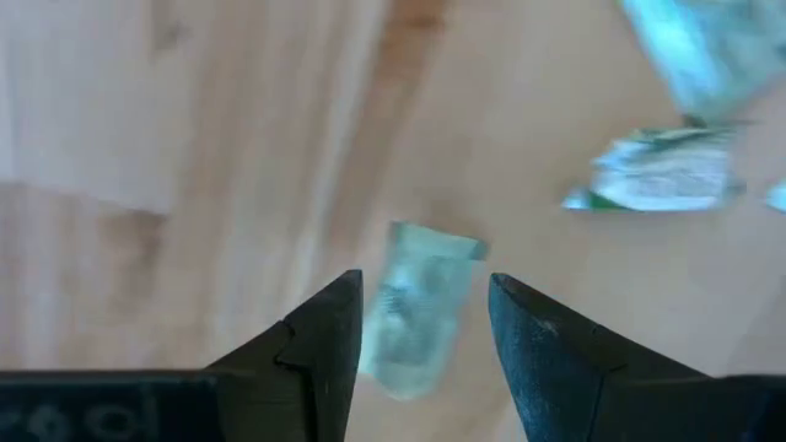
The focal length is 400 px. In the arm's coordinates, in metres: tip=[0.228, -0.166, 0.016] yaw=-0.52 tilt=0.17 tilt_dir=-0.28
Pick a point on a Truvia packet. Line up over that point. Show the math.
Truvia packet: pixel (665, 167)
Where the gripper would land: (417, 264)
Gap right in the picture ≈ 0.072 m
Gap up in the picture ≈ 0.031 m
Picture right, in the arm's axes = (cos(yaw), sin(yaw)) = (cos(-0.52), sin(-0.52)) = (0.868, -0.497)
Picture up, in the arm's axes = (-sin(yaw), cos(yaw)) = (0.497, 0.868)
Move = gap right × picture right + gap up × picture up = 0.072 × (0.868, -0.497) + 0.031 × (0.497, 0.868) = (0.078, -0.009) m
New position = tip + move = (0.228, -0.166) + (0.078, -0.009) = (0.306, -0.175) m
Distance to move = √(0.078² + (-0.009)²) = 0.079 m
Already lined up (within 0.02 m)? 0.079 ≥ 0.02, so no
